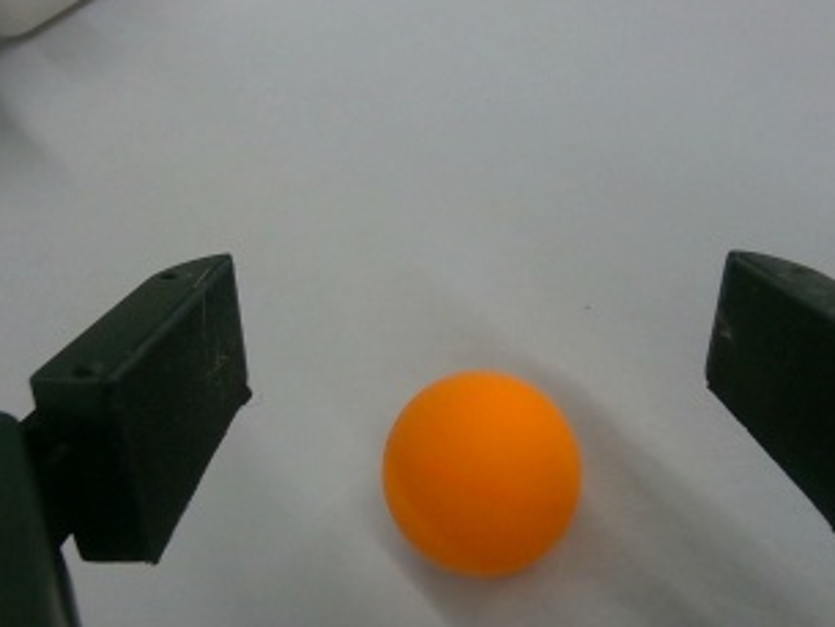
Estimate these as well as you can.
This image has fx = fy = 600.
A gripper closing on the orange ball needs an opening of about 3.7cm.
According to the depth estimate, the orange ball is 10.8cm from the camera.
